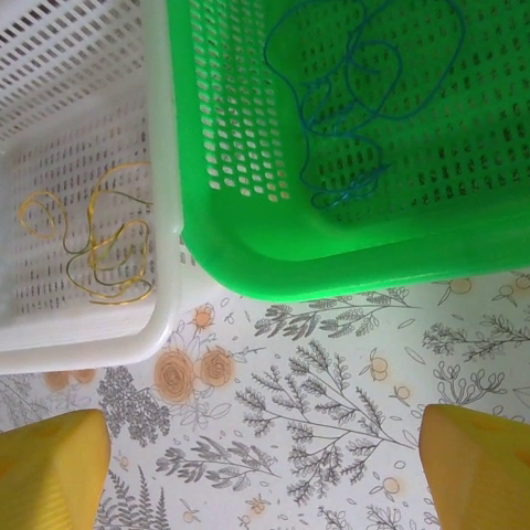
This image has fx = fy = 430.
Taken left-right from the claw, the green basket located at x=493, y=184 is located 5.0 in right.
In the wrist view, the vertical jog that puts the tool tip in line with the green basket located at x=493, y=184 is 0.5 in up.
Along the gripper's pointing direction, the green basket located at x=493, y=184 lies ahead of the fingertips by 6.2 in.
